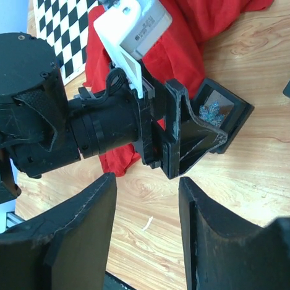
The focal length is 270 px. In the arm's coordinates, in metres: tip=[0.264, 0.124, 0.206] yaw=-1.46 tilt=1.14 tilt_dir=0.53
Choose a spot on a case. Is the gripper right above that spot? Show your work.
Case: pixel (234, 106)
Spot straight below the gripper: (270, 175)
Error right in the picture ≈ -0.029 m
Error up in the picture ≈ 0.079 m
Picture right, in the arm's axes = (cos(yaw), sin(yaw)) = (cos(-1.46), sin(-1.46)) = (0.111, -0.994)
Picture up, in the arm's axes = (-sin(yaw), cos(yaw)) = (0.994, 0.111)
Move = error right · picture right + error up · picture up = -0.029 · (0.111, -0.994) + 0.079 · (0.994, 0.111) = (0.075, 0.038) m
Goal = tip + move = (0.264, 0.124) + (0.075, 0.038) = (0.339, 0.162) m
Length of the move = √(0.075² + 0.038²) = 0.084 m
Lined up (within 0.02 m)? 0.084 ≥ 0.02, so no
